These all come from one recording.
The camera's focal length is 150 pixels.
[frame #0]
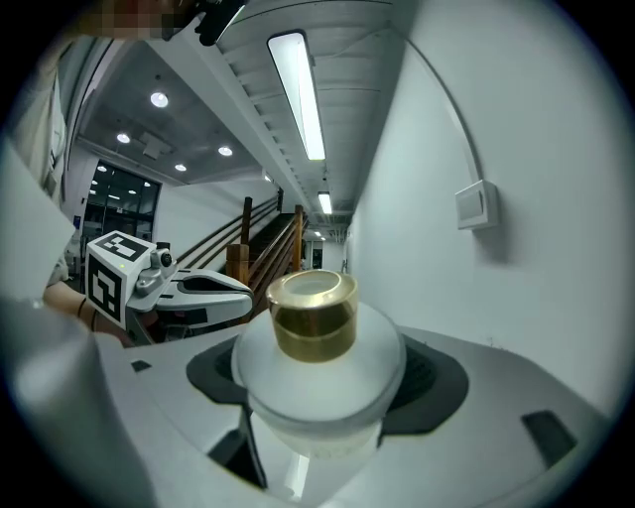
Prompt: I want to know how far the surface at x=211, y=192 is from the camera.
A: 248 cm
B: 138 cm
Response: A

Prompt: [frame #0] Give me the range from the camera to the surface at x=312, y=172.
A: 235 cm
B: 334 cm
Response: A

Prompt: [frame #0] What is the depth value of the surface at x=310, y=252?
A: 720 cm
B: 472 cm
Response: B

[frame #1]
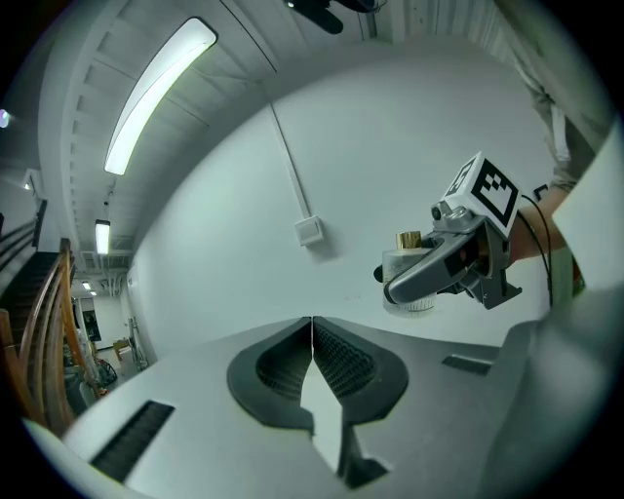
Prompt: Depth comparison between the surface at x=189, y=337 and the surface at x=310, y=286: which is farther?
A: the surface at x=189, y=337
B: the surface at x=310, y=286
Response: A

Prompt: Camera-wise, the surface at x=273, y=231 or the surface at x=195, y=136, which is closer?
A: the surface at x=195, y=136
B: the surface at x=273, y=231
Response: B

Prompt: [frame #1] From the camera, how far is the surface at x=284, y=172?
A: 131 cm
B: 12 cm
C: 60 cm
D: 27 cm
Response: C

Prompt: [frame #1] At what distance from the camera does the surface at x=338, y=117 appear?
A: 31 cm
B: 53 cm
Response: B

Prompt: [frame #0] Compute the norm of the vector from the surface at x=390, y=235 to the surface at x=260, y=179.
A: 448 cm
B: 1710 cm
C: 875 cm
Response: A

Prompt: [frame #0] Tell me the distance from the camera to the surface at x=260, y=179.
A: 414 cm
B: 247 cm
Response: A

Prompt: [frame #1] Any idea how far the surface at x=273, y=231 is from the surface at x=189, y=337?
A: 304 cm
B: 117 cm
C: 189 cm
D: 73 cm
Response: B

